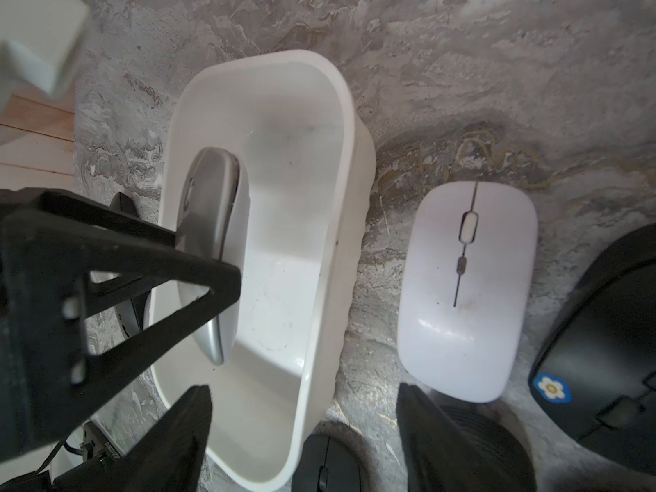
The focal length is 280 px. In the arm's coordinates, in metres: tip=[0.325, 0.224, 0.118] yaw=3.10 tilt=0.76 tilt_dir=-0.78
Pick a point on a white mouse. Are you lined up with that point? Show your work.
White mouse: pixel (465, 290)
Where the gripper would land if lowered vertically: (399, 327)
Gap right in the picture: about 0.040 m
Gap up in the picture: about 0.031 m
Picture right, in the arm's axes = (cos(yaw), sin(yaw)) = (cos(3.10), sin(3.10)) = (-0.999, 0.042)
Picture up, in the arm's axes = (-sin(yaw), cos(yaw)) = (-0.042, -0.999)
Move = gap right * picture right + gap up * picture up = 0.040 * (-0.999, 0.042) + 0.031 * (-0.042, -0.999) = (-0.041, -0.029) m
Goal = tip + move = (0.325, 0.224) + (-0.041, -0.029) = (0.284, 0.195) m
Length of the move = sqrt((-0.041)^2 + (-0.029)^2) = 0.050 m
Lined up (within 0.02 m)? 0.050 >= 0.02, so no
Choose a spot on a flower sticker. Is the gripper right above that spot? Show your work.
Flower sticker: pixel (553, 389)
Where the gripper would land if lowered vertically: (399, 327)
Gap right in the picture: about 0.074 m
Gap up in the picture: about -0.010 m
Picture right, in the arm's axes = (cos(yaw), sin(yaw)) = (cos(3.10), sin(3.10)) = (-0.999, 0.042)
Picture up, in the arm's axes = (-sin(yaw), cos(yaw)) = (-0.042, -0.999)
Move = gap right * picture right + gap up * picture up = 0.074 * (-0.999, 0.042) + (-0.010) * (-0.042, -0.999) = (-0.074, 0.013) m
Goal = tip + move = (0.325, 0.224) + (-0.074, 0.013) = (0.251, 0.237) m
Length of the move = sqrt((-0.074)^2 + 0.013^2) = 0.075 m
Lined up (within 0.02 m)? 0.075 >= 0.02, so no
